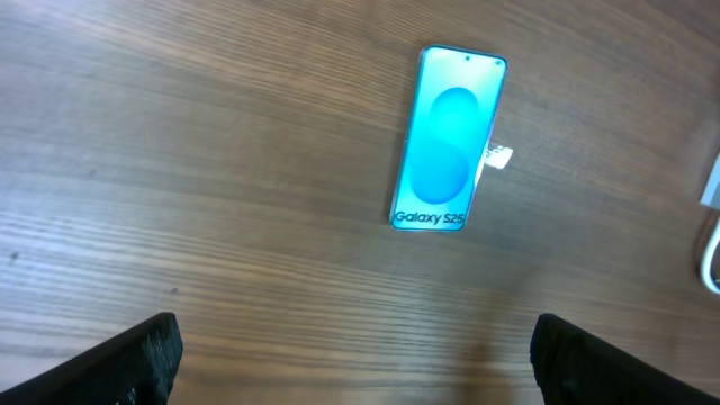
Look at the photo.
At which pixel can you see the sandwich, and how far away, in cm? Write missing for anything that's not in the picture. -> missing
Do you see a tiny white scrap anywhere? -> Yes
